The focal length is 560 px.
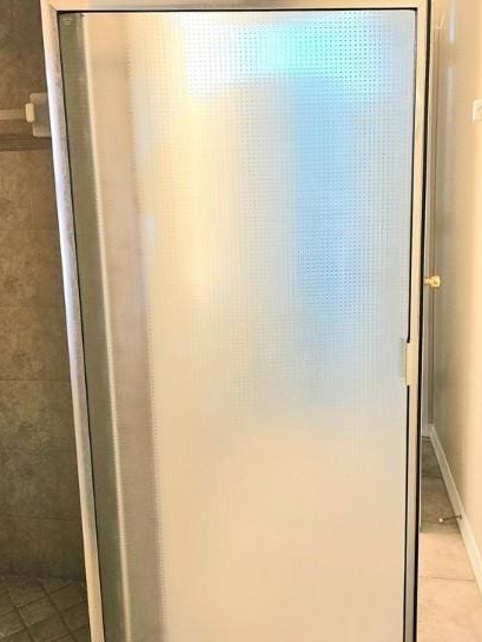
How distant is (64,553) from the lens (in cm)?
230

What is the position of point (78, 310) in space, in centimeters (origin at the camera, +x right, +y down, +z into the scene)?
(-38, -3, 132)

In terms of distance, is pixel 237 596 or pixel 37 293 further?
pixel 37 293

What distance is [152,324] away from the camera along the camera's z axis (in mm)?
1335

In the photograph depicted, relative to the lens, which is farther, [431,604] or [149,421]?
[431,604]

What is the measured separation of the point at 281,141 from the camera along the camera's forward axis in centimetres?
125

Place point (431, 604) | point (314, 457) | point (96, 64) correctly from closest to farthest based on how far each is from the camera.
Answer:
point (96, 64) < point (314, 457) < point (431, 604)

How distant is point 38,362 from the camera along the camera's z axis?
215 cm

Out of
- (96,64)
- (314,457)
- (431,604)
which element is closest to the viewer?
(96,64)

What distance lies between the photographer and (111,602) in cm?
149

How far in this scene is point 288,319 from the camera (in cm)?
134

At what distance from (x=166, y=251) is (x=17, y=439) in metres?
1.33

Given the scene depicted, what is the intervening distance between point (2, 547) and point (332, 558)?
59.7 inches

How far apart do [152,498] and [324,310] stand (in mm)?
636

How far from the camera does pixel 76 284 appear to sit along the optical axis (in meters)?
1.31

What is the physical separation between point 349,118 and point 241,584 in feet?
3.91

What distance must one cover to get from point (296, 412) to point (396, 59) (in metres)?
0.86

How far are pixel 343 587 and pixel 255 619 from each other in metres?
0.25

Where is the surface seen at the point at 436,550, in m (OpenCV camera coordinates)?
(0.74, 0.86, 2.16)

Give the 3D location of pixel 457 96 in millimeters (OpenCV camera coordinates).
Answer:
(885, -919, 2208)

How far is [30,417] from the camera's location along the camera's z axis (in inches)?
87.0

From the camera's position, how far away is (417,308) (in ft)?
4.34

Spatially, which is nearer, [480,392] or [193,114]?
[193,114]
